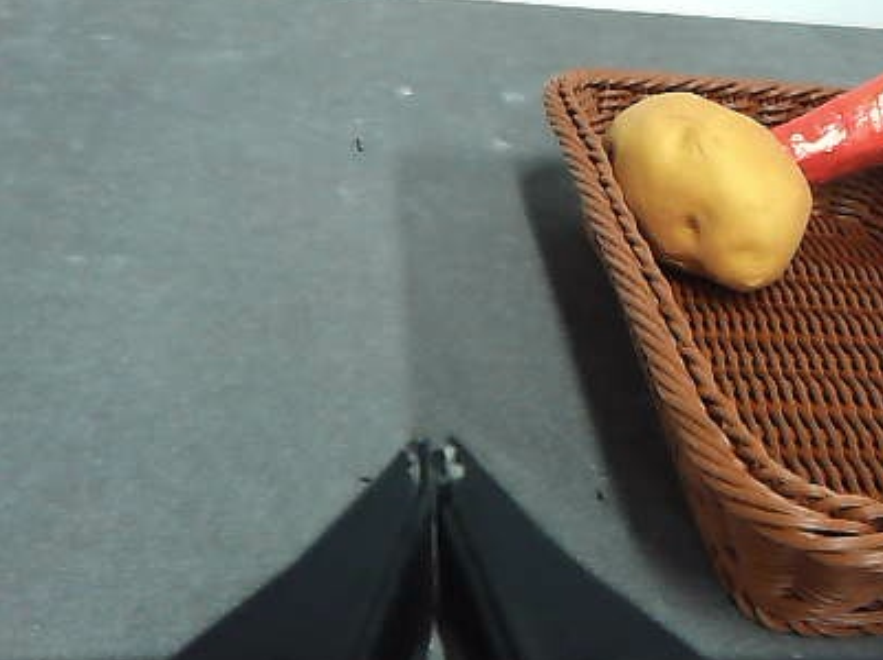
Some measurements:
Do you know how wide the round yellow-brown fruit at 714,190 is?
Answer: ~80 mm
